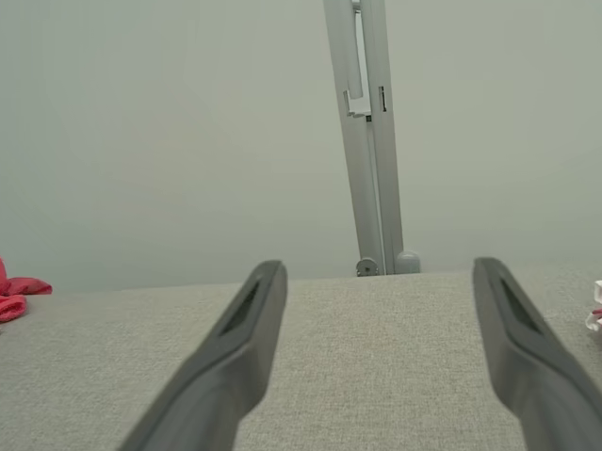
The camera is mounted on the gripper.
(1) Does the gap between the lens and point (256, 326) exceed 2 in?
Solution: yes
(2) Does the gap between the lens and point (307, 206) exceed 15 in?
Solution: yes
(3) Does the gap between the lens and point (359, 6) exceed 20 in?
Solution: yes
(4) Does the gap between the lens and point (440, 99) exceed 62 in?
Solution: no
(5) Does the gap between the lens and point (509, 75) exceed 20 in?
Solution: yes
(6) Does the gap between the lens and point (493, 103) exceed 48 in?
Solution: no
